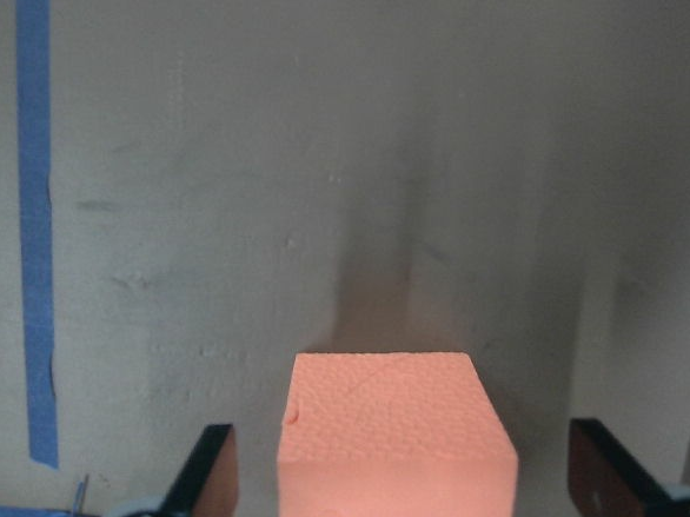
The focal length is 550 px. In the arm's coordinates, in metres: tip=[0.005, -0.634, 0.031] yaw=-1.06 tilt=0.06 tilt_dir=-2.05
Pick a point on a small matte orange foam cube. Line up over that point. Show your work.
Small matte orange foam cube: pixel (393, 435)
Spot straight below the gripper: (398, 434)
Gap right in the image ~ -0.003 m
Gap up in the image ~ 0.010 m
Image right, in the arm's axes = (cos(yaw), sin(yaw)) = (cos(-1.06), sin(-1.06)) = (0.489, -0.872)
Image up, in the arm's axes = (-sin(yaw), cos(yaw)) = (0.872, 0.489)
Move = gap right * image right + gap up * image up = -0.003 * (0.489, -0.872) + 0.010 * (0.872, 0.489) = (0.007, 0.008) m
New position = tip + move = (0.005, -0.634) + (0.007, 0.008) = (0.012, -0.626) m
Distance to move = sqrt(0.007**2 + 0.008**2) = 0.011 m
Lined up before moving (within 0.02 m)? 0.011 < 0.02, so yes
